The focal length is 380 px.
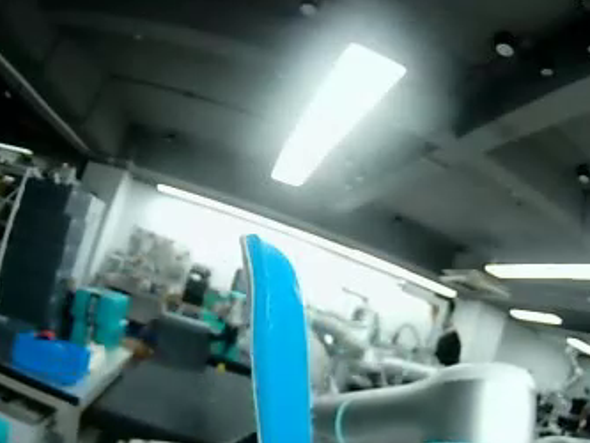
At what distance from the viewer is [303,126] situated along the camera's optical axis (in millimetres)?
2575

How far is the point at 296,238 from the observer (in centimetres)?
656.3

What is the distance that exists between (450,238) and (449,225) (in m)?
0.603

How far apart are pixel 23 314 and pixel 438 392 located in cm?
197.0

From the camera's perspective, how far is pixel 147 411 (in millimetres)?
1201

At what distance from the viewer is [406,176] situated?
4.166m

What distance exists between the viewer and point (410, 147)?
151.46 inches

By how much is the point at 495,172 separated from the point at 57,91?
5.014 meters

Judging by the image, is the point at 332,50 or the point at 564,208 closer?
the point at 332,50

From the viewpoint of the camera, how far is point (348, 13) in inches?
99.25

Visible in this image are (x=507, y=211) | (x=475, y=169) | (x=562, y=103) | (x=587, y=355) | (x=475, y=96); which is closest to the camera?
(x=562, y=103)

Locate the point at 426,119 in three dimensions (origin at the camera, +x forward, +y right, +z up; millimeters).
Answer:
(3134, 1147, 952)

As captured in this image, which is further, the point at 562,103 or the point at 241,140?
the point at 241,140

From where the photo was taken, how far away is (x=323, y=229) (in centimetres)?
644.6

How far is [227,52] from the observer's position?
2.920 meters

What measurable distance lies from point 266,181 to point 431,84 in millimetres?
3986

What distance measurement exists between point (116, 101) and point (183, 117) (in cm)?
121.6

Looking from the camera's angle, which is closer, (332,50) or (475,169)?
(332,50)

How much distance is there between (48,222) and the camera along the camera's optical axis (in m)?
1.626

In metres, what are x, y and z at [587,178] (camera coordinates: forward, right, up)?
(2.945, 2.920, 0.633)

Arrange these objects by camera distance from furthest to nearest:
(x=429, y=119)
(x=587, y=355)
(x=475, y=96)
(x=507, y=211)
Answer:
(x=587, y=355) → (x=507, y=211) → (x=429, y=119) → (x=475, y=96)

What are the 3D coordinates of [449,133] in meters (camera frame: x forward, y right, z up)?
(3.032, 1.321, 0.818)

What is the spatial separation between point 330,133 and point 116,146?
5178 mm
